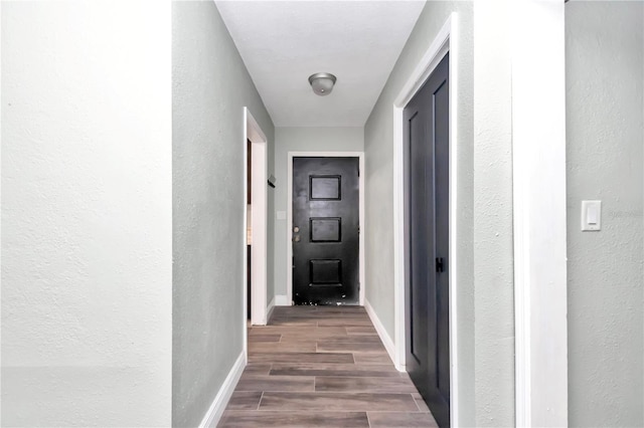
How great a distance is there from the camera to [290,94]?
313cm

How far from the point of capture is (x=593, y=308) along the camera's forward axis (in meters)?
1.23

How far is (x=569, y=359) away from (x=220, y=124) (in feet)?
6.39

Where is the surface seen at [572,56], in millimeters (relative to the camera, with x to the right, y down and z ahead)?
(920, -579, 1237)

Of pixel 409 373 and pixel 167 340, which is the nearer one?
pixel 167 340

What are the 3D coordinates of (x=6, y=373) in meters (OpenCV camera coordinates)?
(-1.22, 0.62, 1.30)

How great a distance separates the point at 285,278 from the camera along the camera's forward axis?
4273 mm

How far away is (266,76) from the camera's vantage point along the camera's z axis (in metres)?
2.72

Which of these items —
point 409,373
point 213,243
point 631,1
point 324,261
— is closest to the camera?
point 631,1

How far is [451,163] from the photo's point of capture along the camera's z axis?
1.44m

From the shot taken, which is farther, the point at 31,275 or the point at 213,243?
the point at 213,243

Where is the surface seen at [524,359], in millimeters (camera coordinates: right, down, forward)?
(711, 510, 1180)

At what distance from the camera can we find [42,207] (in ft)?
4.29

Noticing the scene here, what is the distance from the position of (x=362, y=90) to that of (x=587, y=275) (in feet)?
7.62

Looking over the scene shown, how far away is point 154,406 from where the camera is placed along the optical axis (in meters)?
1.31

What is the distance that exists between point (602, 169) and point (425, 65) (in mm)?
982

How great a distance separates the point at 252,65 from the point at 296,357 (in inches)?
89.5

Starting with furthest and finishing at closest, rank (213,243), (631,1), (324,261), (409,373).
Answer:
(324,261) → (409,373) → (213,243) → (631,1)

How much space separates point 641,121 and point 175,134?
1.77 m

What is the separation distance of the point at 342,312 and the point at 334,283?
0.47 meters

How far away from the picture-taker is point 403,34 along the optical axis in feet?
6.86

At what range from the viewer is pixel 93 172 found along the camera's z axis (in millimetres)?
1303
